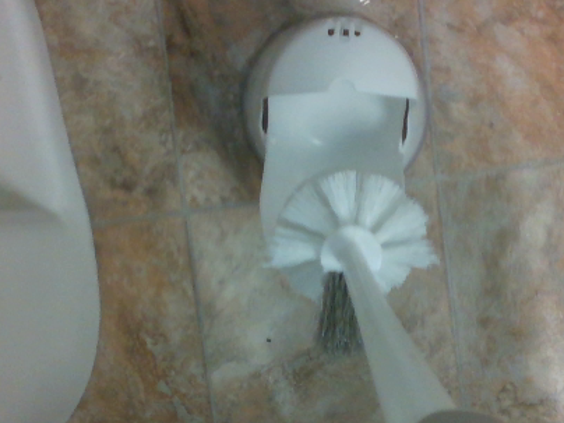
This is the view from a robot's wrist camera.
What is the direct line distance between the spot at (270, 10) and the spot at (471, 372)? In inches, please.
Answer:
11.7in.
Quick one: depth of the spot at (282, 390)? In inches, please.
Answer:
24.6in.
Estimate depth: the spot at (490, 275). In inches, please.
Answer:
24.2in.
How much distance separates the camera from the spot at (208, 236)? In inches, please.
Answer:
24.4in.
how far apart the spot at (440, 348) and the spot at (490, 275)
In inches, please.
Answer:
2.5in.
